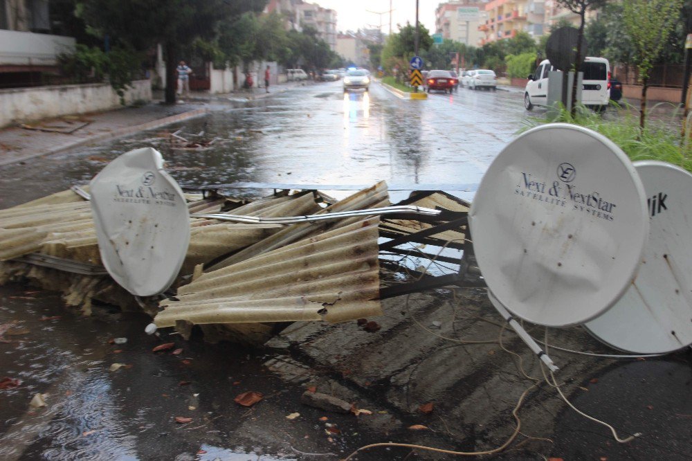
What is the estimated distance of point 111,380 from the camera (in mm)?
3779

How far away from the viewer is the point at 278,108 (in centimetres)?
3027

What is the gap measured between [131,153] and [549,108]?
20.6 feet

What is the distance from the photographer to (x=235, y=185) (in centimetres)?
703

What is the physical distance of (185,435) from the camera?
10.4 feet

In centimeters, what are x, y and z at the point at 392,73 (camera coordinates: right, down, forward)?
(571, -1952, 7675)

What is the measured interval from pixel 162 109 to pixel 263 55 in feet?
106

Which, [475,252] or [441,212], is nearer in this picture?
[475,252]

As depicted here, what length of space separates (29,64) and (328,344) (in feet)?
79.6

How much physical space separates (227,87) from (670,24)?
4014 centimetres

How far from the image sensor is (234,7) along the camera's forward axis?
26.7 meters

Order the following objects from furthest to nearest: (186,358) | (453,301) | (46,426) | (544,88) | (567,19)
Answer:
(567,19) → (544,88) → (453,301) → (186,358) → (46,426)

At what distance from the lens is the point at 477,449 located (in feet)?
9.96

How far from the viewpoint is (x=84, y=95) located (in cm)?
2184

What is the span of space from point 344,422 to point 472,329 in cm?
150

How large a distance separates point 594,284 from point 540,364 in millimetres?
1281

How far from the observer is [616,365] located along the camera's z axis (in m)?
3.92

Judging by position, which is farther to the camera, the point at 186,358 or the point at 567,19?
the point at 567,19

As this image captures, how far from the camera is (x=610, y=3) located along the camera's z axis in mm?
20062

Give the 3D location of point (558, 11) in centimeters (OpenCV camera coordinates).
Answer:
(2486, -2567, 7256)

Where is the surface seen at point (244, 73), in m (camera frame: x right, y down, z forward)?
(-8.86, -13.76, 54.12)

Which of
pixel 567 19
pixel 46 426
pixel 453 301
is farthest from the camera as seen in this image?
pixel 567 19

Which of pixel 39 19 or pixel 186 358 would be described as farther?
pixel 39 19
